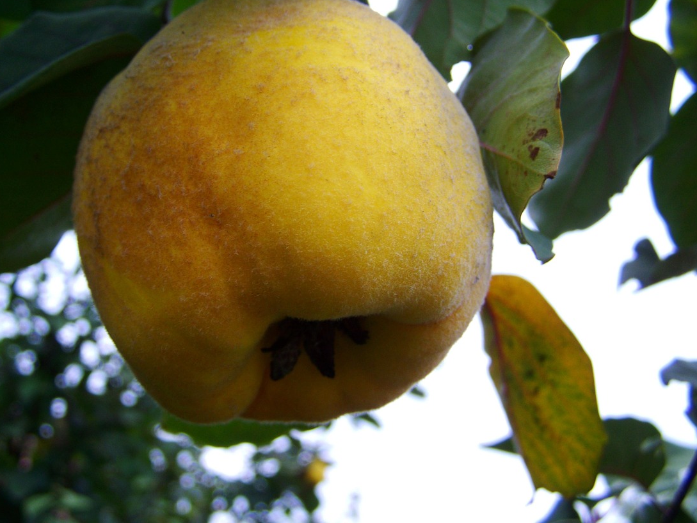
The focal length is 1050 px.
Input: Compute the depth of the leaf with brown spot located at (517, 112) in camera coordinates. In inches, please. Digits only.
Output: 8.3
Input: Compute the depth of the yellowing leaf located at (543, 387) in camera coordinates. In inches, please. Digits only.
Output: 10.3
Input: Based on this photo, what's the distance between the leaf with brown spot located at (517, 112) and the yellowing leaf located at (543, 387)? In inches, please. Digits only.
Output: 3.3
